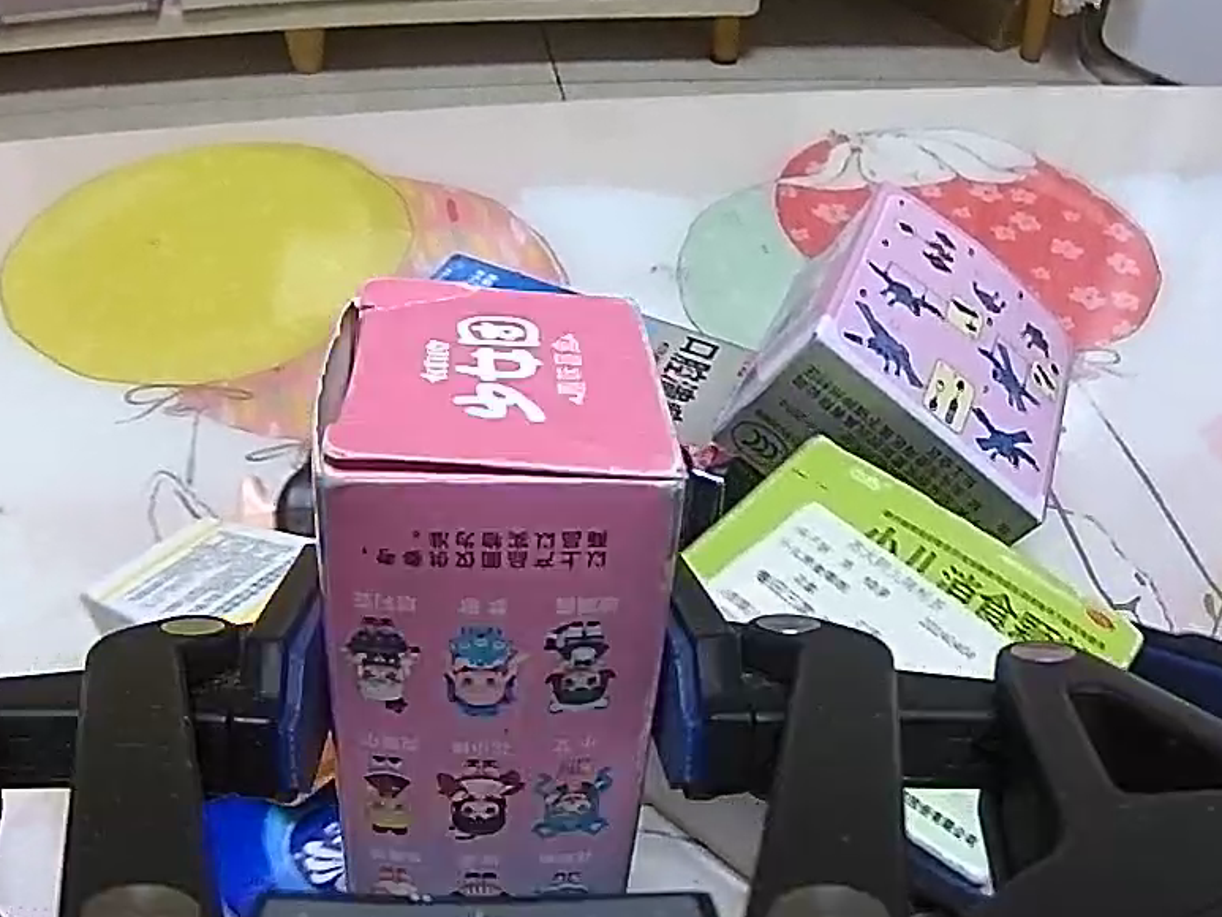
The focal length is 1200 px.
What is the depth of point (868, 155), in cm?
44.1
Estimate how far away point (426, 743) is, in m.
0.128
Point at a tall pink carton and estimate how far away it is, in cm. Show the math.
Pixel: (503, 554)
Opposite edges: (321, 581), (667, 617)
Apparent span = sqrt((667 - 321)^2 + (617 - 581)^2) = 348 px
Real span ≈ 3.5 cm
Distance from the camera = focal length * real span / apparent span = 1200 * 3.5 / 348 = 12.1 cm
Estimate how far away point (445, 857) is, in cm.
13.6
